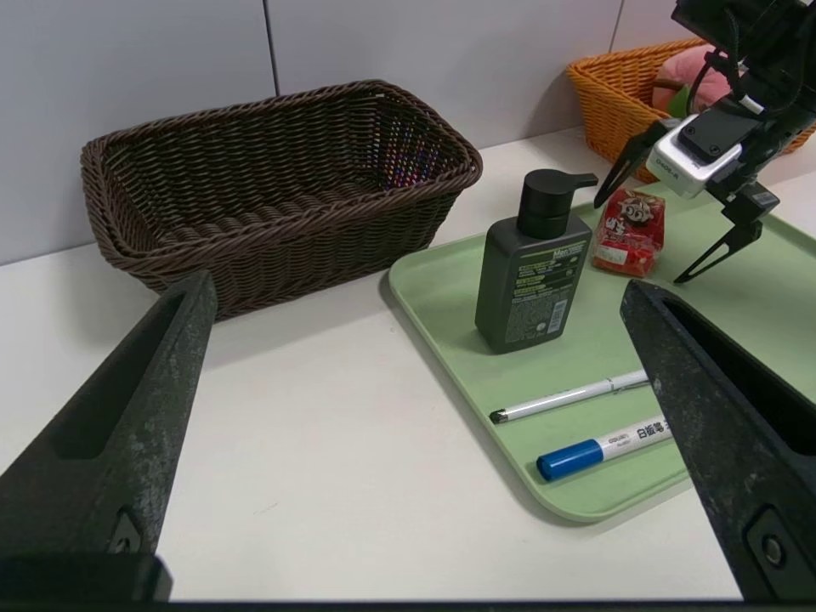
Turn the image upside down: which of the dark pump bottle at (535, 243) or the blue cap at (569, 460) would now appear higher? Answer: The blue cap
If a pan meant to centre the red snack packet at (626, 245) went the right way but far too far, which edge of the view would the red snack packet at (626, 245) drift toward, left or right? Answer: Left
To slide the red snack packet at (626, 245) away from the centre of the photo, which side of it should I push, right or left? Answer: Left
